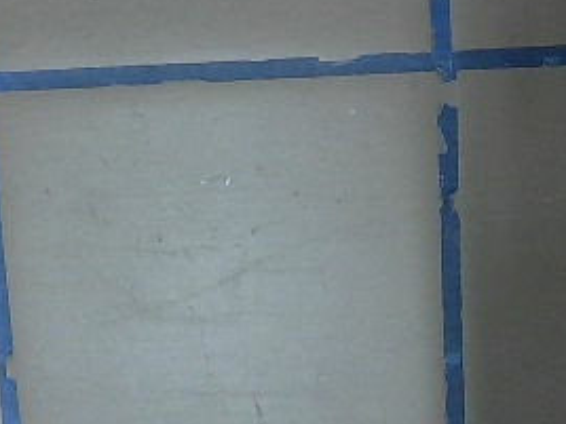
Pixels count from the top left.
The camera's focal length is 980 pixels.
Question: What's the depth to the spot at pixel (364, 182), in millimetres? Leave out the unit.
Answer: 495

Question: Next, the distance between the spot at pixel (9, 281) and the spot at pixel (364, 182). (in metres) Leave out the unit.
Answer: 0.194

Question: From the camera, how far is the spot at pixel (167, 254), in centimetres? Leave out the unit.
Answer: 51.2

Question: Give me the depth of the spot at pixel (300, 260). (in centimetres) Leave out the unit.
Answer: 50.6

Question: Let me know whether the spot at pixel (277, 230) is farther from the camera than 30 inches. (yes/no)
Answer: no

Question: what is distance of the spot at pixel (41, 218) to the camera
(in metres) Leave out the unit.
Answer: 0.515

